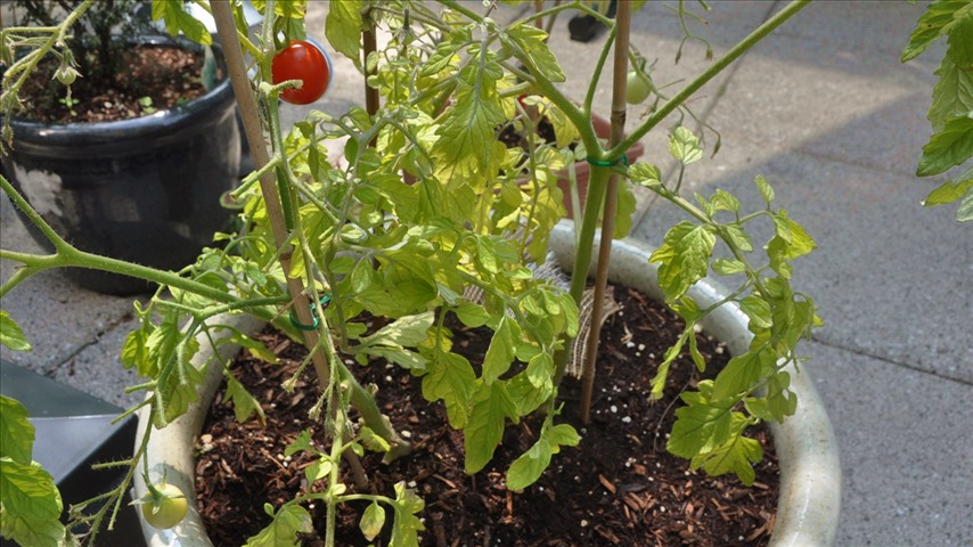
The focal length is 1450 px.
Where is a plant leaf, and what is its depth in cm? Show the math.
Location: (487, 424)
Edges: (471, 473), (499, 382)
Apparent size = sqrt((499 - 471)^2 + (473 - 382)^2) = 95 px
Physical size: about 5.1 cm
Distance = focal length * physical size / apparent size = 1450 * 5.1 / 95 = 77.8 cm
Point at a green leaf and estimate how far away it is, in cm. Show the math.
Location: (471, 131)
Edges: (467, 204), (484, 71)
Apparent size = sqrt((484 - 467)^2 + (204 - 71)^2) = 134 px
Physical size: about 6.5 cm
Distance = focal length * physical size / apparent size = 1450 * 6.5 / 134 = 70.3 cm
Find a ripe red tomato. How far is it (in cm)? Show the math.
Location: (303, 71)
Edges: (297, 40), (308, 103)
Apparent size = sqrt((308 - 297)^2 + (103 - 40)^2) = 64 px
Physical size: about 3.5 cm
Distance = focal length * physical size / apparent size = 1450 * 3.5 / 64 = 79.3 cm
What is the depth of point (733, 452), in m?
0.839
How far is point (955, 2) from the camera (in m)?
0.663
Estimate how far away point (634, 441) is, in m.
0.956
